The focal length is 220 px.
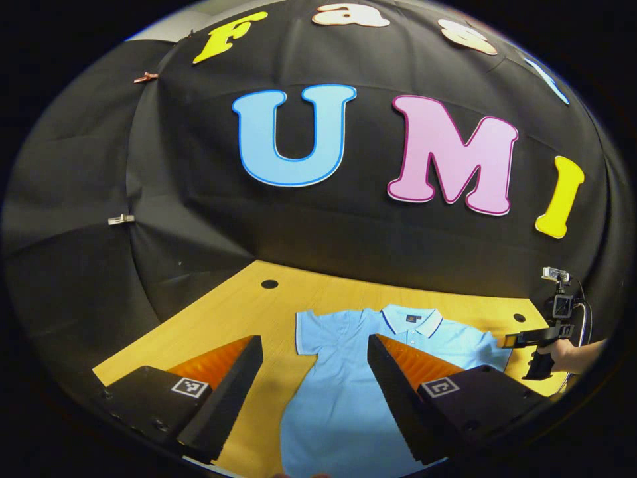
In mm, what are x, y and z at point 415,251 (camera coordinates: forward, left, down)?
(538, -260, 39)

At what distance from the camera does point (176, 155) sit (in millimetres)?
565

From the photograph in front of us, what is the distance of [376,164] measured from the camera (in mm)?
457

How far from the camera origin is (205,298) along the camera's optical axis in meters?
0.518

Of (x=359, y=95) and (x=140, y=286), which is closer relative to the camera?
(x=359, y=95)

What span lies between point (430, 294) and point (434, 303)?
0.051 metres

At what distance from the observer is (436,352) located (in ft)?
1.140

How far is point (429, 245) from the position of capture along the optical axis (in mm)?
517

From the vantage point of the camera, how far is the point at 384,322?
0.484 m

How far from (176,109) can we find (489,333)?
4.120 ft

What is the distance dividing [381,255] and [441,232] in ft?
0.599

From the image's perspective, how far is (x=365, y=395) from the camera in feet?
0.869

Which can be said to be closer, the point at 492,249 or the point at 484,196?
the point at 484,196

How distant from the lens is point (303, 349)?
381mm

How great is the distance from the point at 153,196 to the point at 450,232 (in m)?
0.931

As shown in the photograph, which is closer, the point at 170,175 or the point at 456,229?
the point at 456,229

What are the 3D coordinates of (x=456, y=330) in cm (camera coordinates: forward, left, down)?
(40.8, -34.5, 25.9)

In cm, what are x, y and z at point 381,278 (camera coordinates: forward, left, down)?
(62.6, -19.3, 13.6)

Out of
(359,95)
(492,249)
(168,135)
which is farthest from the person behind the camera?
(168,135)

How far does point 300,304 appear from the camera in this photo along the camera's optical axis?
537 mm

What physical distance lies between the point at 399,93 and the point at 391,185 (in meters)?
0.273

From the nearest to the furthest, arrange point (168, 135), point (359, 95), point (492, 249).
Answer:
point (359, 95)
point (492, 249)
point (168, 135)

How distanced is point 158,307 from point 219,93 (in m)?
0.877
